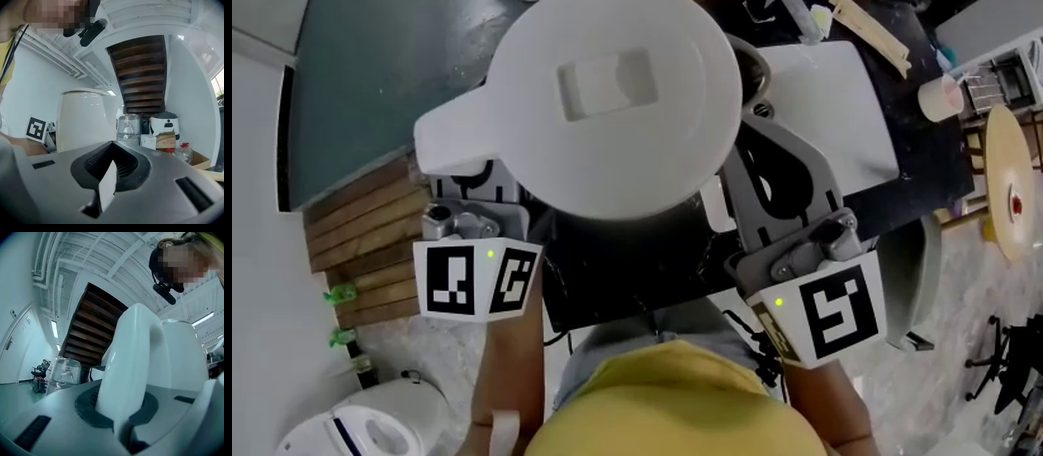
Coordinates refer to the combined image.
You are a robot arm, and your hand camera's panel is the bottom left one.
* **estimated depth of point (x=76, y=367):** 1.13 meters
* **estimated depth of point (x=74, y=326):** 1.61 meters
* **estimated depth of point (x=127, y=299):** 1.31 meters
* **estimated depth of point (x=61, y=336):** 3.20 meters
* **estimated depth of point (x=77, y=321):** 1.58 meters
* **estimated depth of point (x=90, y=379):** 1.27 meters
